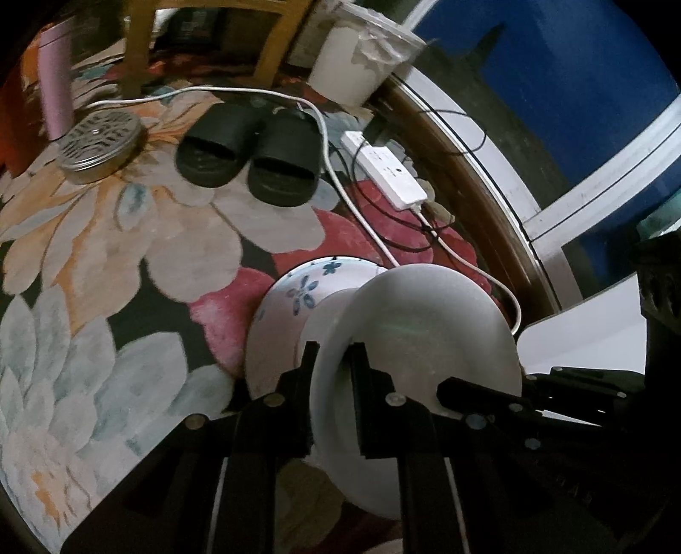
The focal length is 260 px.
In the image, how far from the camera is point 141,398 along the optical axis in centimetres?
16.5

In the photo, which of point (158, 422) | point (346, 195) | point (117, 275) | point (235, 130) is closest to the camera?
point (158, 422)

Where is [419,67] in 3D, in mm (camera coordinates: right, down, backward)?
(212, -564, -488)

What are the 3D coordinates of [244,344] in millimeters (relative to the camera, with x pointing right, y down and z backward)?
(-89, 56, -232)

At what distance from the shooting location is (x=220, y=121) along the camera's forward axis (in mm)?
267

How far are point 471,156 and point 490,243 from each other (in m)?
0.201

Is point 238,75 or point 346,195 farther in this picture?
point 238,75

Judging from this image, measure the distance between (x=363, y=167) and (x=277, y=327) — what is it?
0.340 meters

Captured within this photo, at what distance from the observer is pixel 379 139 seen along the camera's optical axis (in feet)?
1.387

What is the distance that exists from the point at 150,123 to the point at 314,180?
0.955 feet

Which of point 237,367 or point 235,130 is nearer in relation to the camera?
point 237,367

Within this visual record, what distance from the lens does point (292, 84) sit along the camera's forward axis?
0.471 m

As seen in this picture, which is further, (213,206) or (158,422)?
(213,206)

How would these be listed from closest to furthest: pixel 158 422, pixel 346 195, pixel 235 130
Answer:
pixel 158 422
pixel 235 130
pixel 346 195

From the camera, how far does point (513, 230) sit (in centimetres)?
43.9

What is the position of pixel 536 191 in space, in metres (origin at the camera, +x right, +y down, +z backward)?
(0.399, -0.186, -0.391)

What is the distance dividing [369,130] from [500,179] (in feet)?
0.971

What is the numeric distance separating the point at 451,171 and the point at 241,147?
0.437 m

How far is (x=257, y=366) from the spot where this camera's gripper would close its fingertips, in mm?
75

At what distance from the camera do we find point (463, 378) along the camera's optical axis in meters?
0.130

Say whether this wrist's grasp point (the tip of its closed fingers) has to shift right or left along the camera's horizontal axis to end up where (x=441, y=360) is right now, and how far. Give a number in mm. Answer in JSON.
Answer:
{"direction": "right", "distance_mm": 58}

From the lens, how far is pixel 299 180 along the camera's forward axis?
325 mm

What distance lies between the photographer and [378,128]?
40.5 centimetres

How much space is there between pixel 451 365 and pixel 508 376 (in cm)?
3.5

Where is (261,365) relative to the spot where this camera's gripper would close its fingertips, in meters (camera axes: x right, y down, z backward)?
(-0.055, 0.023, -0.044)

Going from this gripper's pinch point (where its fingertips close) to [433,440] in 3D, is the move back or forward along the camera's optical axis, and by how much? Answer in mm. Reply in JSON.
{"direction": "back", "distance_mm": 74}

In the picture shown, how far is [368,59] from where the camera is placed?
0.405 m
